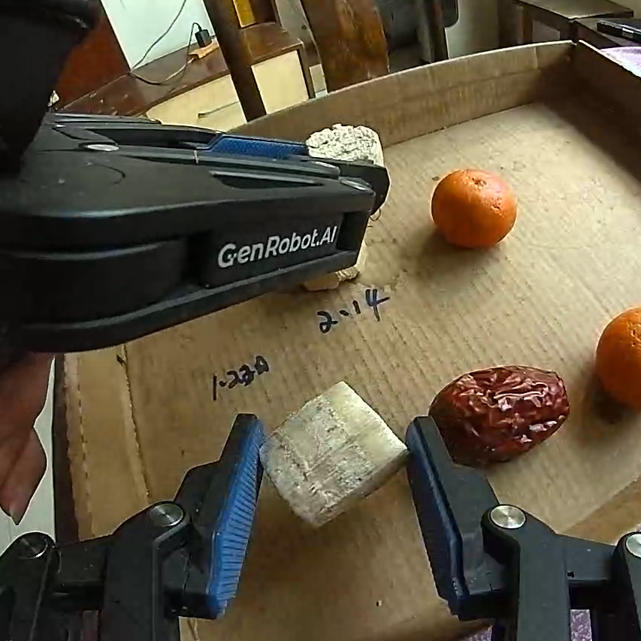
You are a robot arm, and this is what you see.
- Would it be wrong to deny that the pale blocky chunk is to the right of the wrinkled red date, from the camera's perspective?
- No.
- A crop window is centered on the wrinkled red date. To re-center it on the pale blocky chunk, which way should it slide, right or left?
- Left.
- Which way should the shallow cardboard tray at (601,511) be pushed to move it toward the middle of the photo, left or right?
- Left.
